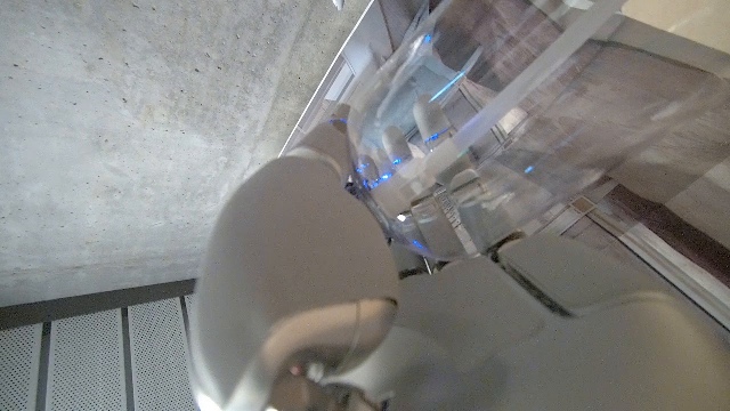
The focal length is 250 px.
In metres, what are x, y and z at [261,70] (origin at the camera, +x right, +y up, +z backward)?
(-0.323, 0.421, -0.782)

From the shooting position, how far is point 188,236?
1094 mm

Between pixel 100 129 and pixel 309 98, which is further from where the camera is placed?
pixel 309 98

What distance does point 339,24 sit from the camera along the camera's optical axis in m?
0.806

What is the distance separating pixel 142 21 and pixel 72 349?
1.063m

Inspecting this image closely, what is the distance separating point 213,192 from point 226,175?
0.088 meters

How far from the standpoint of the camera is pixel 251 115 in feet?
2.843

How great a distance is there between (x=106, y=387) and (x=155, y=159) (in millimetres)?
768

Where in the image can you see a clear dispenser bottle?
(514, 126)

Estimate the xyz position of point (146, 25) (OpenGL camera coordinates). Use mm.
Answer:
(-512, 412, -589)

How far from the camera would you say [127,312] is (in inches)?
41.78

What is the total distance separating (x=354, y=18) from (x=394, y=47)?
7.84 inches

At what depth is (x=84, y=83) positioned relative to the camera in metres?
0.604

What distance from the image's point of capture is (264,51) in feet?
2.465

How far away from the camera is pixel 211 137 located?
850 millimetres

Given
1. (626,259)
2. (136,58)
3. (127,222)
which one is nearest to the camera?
(626,259)

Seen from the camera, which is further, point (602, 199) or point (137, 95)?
point (137, 95)

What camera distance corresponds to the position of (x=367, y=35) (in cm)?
71.0
